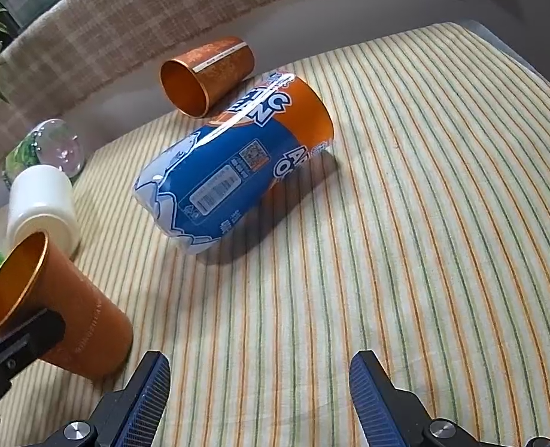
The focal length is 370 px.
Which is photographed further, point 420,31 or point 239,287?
point 420,31

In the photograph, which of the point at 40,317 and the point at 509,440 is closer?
the point at 509,440

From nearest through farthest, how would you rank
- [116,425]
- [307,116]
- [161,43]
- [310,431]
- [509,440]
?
[116,425], [509,440], [310,431], [307,116], [161,43]

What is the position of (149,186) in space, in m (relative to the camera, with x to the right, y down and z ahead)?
(-0.073, -0.023, 0.205)

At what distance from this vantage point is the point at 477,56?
0.28 m

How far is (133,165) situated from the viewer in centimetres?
36.9

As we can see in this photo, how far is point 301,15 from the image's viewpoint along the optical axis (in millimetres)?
382

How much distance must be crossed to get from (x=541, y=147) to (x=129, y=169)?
1.215ft

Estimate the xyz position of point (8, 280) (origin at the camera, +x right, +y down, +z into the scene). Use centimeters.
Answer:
(-16.8, 3.2, 18.6)

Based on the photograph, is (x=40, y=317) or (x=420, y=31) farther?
(x=420, y=31)

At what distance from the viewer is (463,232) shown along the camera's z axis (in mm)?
181

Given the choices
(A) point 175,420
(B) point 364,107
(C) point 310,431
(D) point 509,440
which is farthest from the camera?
(B) point 364,107

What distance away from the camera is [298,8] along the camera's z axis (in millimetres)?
375

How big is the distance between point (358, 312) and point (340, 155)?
122mm

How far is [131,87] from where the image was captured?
16.97 inches

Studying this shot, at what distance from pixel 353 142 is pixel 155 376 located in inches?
8.42

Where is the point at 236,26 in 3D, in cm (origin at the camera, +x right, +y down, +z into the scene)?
(-4.3, -23.3, 38.7)

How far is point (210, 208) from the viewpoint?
0.21 meters

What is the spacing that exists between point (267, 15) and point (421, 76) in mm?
199

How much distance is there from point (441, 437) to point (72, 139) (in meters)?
0.48

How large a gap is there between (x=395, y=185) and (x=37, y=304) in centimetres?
21.3

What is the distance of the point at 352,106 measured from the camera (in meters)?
0.29

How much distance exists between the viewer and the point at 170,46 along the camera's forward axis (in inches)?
15.61
